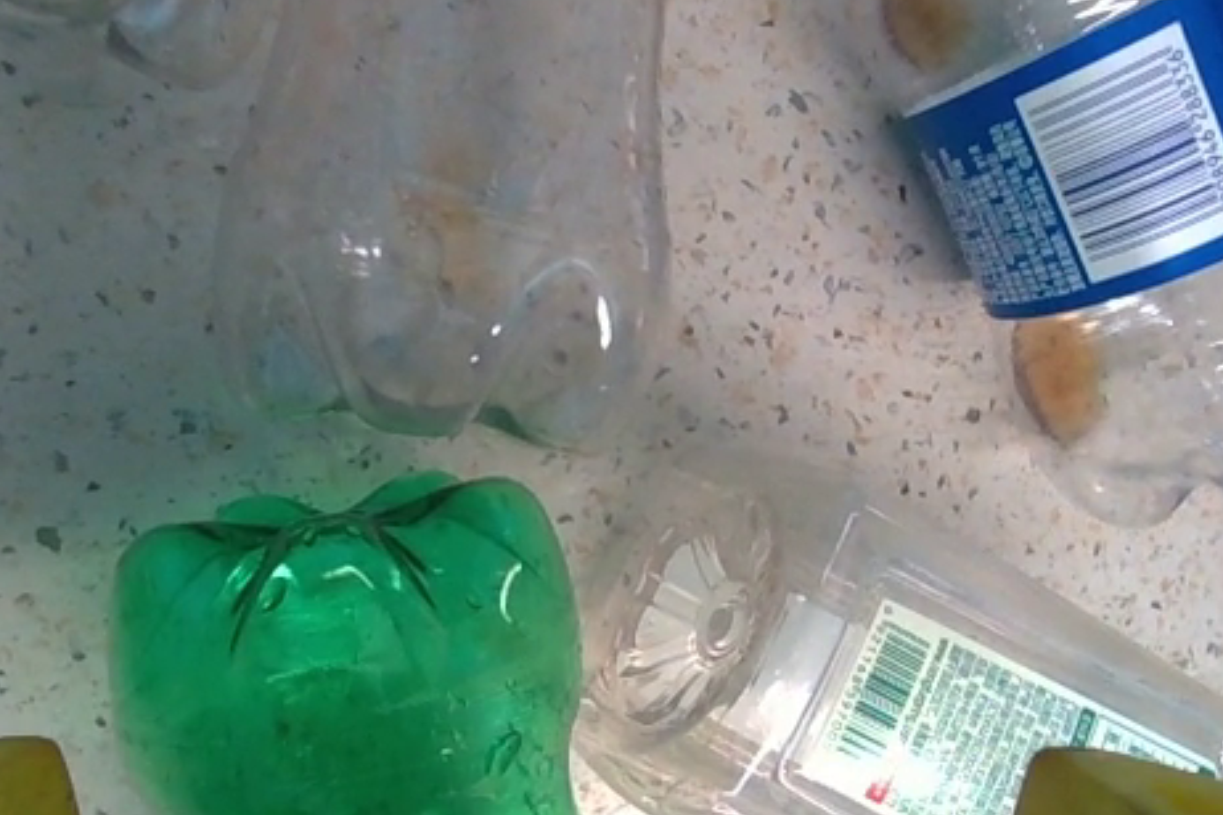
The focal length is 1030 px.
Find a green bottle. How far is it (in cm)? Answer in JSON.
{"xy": [348, 686], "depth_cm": 12.0}
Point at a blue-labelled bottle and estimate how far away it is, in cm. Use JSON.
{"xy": [1065, 27], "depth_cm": 15.8}
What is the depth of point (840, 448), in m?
0.203
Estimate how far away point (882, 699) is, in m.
0.137
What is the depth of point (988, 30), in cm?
16.4
